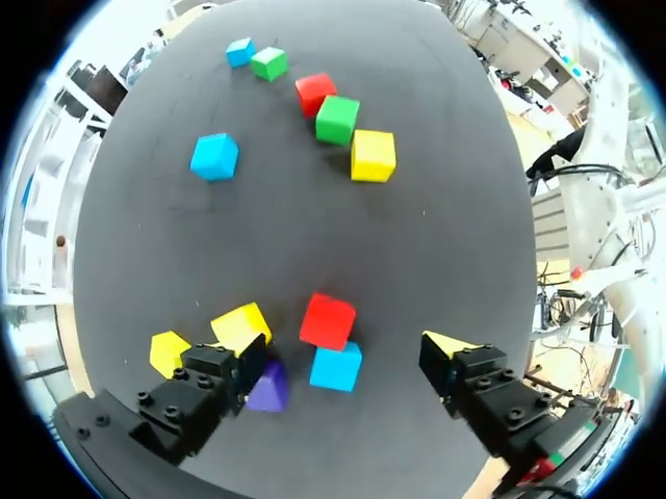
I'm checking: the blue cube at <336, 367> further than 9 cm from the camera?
yes
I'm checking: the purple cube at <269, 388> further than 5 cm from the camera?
yes
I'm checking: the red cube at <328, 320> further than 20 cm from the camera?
no
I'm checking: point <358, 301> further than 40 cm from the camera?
no
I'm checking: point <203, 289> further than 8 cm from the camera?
yes
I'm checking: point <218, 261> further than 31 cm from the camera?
no
